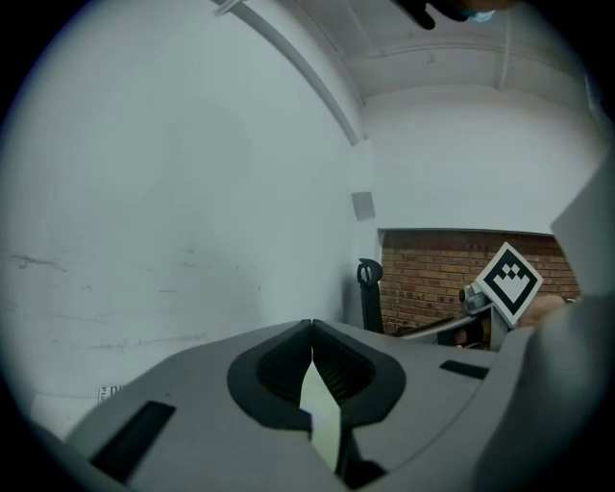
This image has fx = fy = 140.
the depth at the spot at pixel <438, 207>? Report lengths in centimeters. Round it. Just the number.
84
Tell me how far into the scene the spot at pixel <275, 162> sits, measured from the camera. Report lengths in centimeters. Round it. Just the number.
47
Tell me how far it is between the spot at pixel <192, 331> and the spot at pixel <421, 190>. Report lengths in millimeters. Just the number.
1454
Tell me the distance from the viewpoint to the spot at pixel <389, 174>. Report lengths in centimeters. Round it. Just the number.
104
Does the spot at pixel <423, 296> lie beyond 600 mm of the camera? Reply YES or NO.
YES
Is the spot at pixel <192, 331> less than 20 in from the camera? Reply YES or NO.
YES
